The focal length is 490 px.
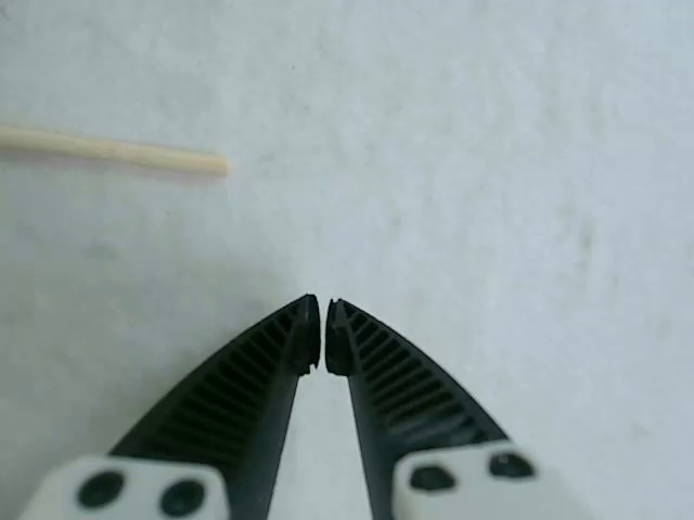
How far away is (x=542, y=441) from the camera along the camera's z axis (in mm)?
235

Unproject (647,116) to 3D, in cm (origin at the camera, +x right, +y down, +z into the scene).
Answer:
(14.8, -6.6, 23.8)

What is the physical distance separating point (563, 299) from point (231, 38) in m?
0.183

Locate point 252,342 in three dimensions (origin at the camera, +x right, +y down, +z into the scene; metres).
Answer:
(-0.020, 0.020, 0.111)

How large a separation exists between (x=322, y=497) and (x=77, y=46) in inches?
7.12

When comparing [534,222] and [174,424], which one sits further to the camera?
[534,222]

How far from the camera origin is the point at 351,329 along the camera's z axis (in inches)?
4.72

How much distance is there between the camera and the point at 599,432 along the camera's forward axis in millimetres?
248

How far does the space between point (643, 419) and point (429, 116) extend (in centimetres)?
19.7

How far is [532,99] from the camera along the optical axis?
216 mm

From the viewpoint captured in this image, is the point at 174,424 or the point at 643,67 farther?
the point at 643,67

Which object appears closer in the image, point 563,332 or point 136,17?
point 136,17

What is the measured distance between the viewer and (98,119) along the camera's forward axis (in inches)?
6.21

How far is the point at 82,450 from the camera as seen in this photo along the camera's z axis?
16.0 centimetres

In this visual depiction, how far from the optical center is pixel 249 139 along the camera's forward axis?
0.174 m

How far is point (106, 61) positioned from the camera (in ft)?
0.516

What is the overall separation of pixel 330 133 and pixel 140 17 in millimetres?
73

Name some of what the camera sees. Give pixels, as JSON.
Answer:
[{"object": "loose chopstick", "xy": [108, 152]}]
